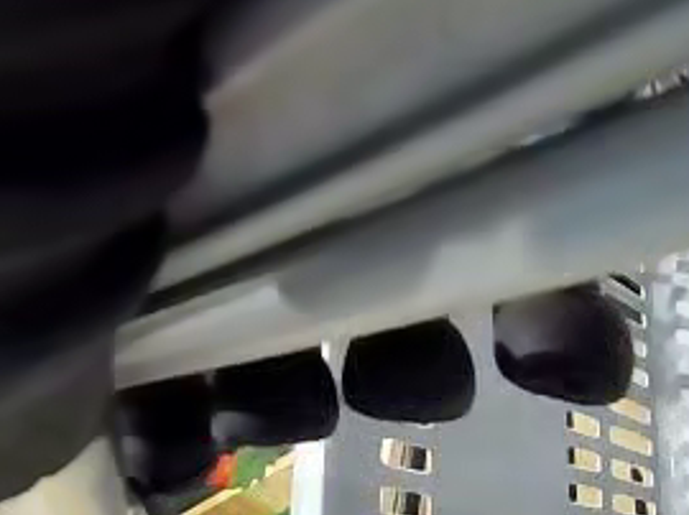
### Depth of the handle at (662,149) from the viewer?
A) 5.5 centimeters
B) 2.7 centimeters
A

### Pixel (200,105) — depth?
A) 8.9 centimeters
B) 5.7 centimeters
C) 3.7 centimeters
B

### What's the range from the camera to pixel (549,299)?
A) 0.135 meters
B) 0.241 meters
A

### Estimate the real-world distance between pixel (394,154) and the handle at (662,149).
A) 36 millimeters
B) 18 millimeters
B

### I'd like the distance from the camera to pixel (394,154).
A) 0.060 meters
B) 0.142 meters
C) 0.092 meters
A

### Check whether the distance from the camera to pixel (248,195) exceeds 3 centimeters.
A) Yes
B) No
A

